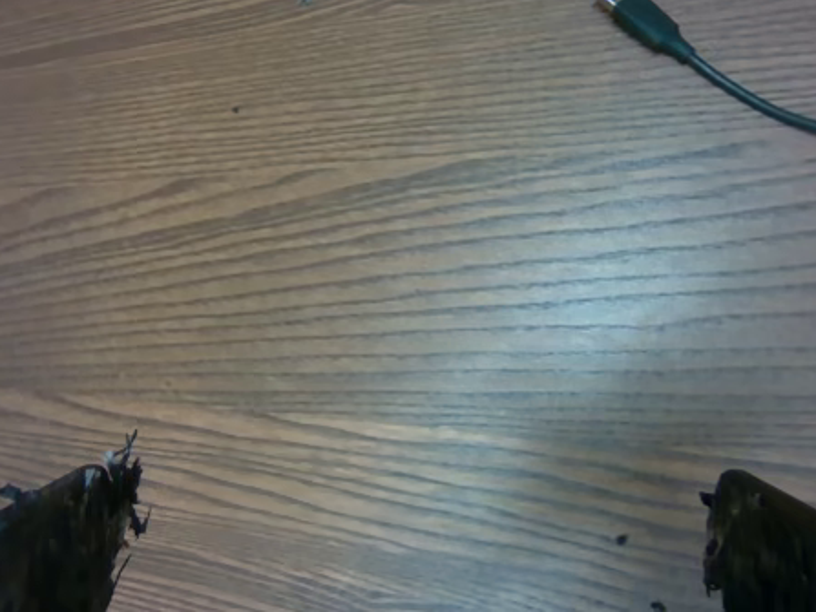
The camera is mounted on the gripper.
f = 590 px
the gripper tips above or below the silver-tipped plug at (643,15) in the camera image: below
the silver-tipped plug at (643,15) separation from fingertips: 22.6 cm
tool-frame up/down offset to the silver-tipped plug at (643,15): up: 7.0 cm
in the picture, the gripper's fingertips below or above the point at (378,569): above
